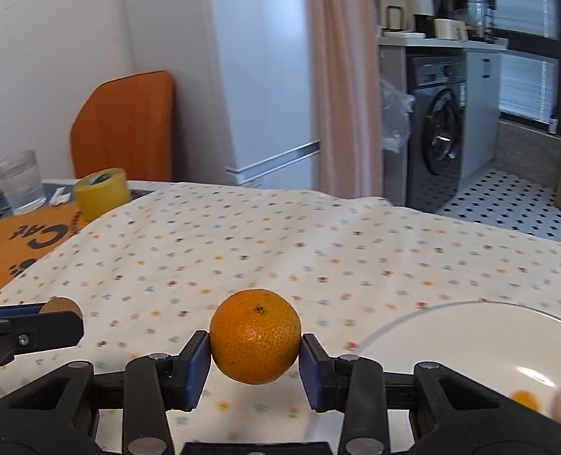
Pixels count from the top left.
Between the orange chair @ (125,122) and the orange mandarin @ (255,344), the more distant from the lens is the orange chair.
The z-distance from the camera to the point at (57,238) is 438 millimetres.
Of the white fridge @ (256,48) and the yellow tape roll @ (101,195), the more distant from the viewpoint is the white fridge.
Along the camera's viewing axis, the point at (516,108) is 2130 millimetres out.
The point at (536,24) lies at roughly 1750 millimetres from the camera.
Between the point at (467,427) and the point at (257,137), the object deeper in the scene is the point at (257,137).
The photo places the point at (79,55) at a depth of 1041 millimetres.
